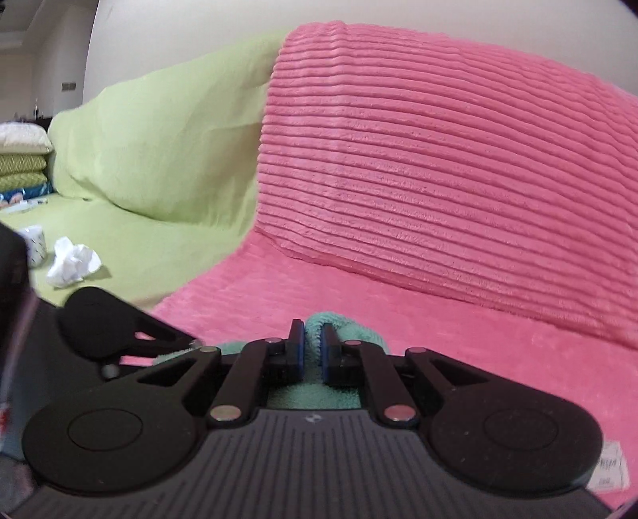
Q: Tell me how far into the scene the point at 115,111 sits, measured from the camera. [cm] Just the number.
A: 80.6
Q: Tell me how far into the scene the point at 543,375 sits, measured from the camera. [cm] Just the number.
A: 26.6
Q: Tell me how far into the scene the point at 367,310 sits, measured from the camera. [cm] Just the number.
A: 40.0
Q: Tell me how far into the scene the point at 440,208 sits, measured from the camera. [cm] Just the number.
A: 39.5
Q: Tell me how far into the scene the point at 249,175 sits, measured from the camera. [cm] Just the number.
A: 60.6
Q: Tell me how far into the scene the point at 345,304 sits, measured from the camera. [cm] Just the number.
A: 41.1
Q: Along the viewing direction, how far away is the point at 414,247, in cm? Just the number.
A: 43.1
